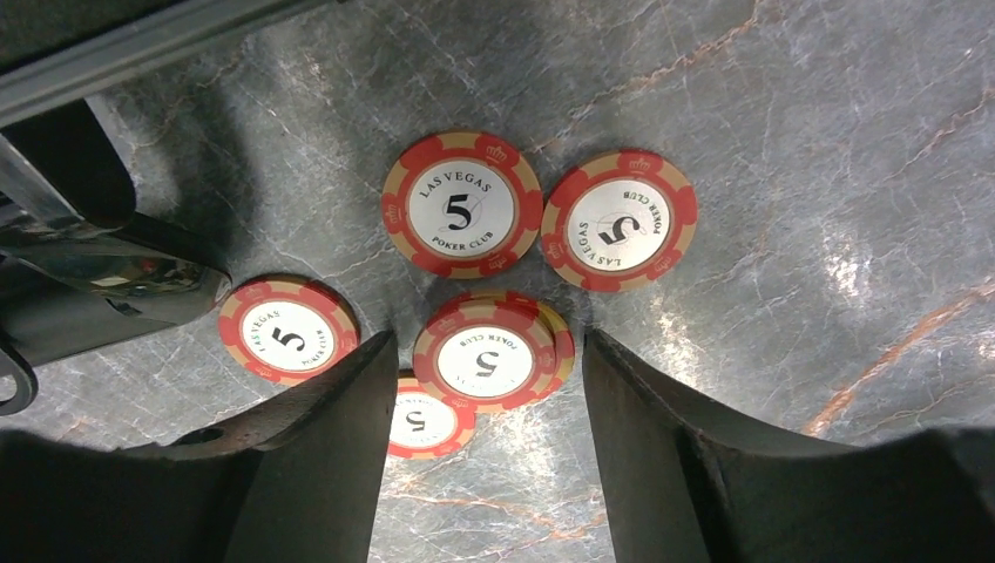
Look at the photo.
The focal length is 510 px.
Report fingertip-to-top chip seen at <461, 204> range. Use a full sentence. The top chip seen at <461, 204> sits 1.7in from the gripper's fingertips.
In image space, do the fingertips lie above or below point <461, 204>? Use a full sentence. The fingertips appear below point <461, 204> in the frame.
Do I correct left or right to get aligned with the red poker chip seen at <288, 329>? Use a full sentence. From the hand's current position, the red poker chip seen at <288, 329> is to the left.
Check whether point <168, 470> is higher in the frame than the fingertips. No.
